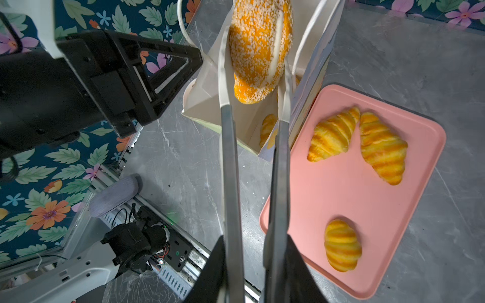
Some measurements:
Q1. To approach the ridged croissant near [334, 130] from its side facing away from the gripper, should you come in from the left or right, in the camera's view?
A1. Right.

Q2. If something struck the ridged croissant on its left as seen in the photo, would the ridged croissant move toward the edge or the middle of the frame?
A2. The edge.

